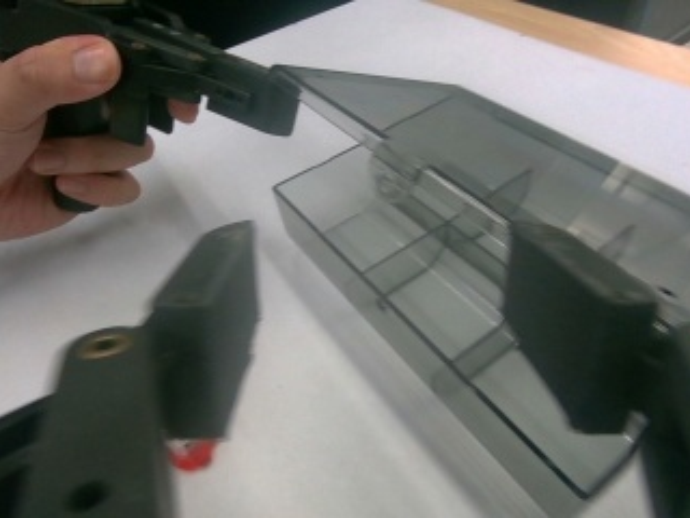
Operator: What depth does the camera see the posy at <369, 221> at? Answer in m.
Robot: Not in view
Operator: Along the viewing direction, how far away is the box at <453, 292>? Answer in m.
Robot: 0.229
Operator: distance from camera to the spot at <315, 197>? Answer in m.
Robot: 0.250
